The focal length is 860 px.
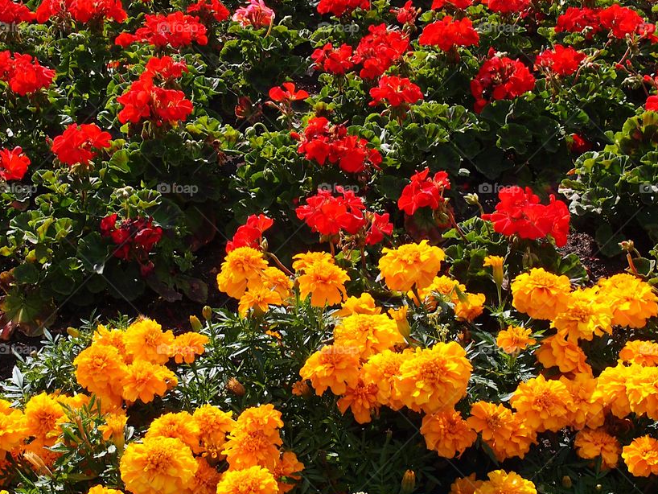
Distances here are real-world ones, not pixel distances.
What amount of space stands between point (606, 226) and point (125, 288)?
2.60 m

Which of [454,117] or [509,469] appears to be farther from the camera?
[454,117]

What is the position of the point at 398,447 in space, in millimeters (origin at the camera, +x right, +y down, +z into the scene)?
(243, 703, 3015)

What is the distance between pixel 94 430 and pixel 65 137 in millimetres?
1786

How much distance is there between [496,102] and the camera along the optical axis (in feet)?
16.9

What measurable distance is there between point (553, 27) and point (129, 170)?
348 centimetres

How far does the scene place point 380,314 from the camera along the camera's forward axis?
10.0 feet

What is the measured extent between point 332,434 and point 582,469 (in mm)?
918

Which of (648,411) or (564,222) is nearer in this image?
(648,411)

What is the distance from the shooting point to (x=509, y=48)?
584 cm

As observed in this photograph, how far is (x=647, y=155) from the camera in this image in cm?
472

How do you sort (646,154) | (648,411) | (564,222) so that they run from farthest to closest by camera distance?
(646,154) → (564,222) → (648,411)

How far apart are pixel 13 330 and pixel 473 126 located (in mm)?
2757

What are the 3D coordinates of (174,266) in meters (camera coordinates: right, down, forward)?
(-0.81, 0.10, 4.46)

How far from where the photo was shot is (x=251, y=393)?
10.2ft

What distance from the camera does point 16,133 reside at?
16.6 ft

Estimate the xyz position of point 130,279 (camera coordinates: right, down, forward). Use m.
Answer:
(-1.00, 0.16, 4.32)

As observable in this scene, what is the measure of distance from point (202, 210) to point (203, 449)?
2098 millimetres

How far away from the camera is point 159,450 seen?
2.58m

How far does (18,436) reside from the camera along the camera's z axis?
9.69ft

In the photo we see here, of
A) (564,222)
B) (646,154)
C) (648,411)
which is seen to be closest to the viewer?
(648,411)

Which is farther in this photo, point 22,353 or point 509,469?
point 22,353

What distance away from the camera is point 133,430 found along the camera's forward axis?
2.93 meters
